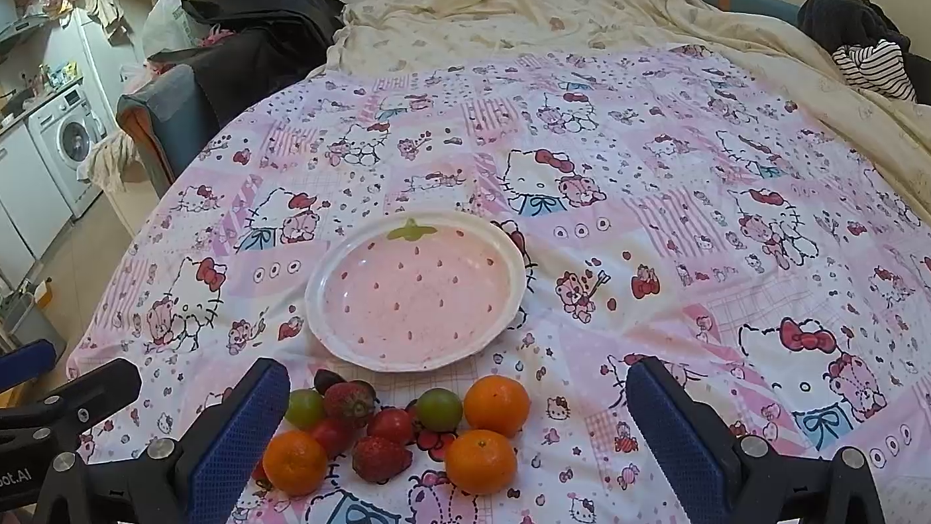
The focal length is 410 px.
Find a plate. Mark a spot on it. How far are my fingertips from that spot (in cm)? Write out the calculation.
Where the fingertips would meet: pixel (461, 357), depth ≈ 12.9 cm
Plate: pixel (417, 292), depth ≈ 38.4 cm
Ahead = object depth - fingertip depth = 38.4 - 12.9 = 25.5 cm
Right of the fingertips ≈ -4.0 cm
Down from the fingertips ≈ 0.8 cm
Total distance = √(ahead² + right² + down²) = √(25.5² + (-4.0)² + 0.8²) = 25.8 cm
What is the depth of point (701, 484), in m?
0.063
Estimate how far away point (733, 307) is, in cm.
28.9
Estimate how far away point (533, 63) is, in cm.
82.1
